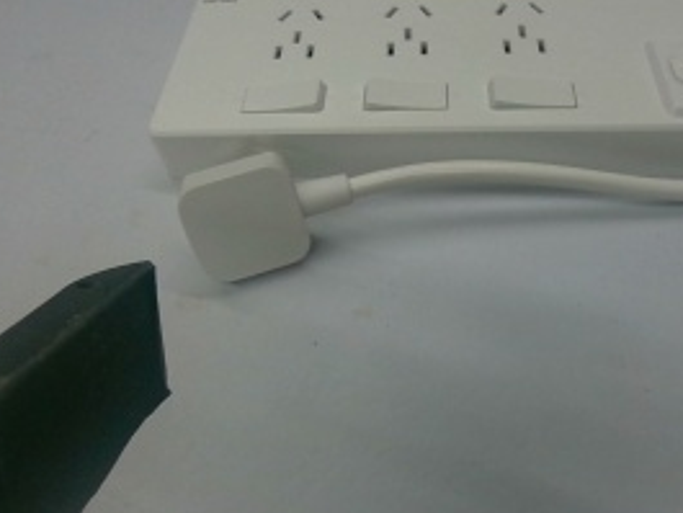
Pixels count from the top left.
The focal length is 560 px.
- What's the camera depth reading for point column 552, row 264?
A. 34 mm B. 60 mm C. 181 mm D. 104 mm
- C
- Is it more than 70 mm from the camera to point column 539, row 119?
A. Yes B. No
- A
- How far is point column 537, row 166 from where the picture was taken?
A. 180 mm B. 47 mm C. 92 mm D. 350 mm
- A
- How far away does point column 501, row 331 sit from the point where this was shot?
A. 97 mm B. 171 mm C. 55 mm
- B
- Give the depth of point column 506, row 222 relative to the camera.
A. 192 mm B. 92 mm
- A
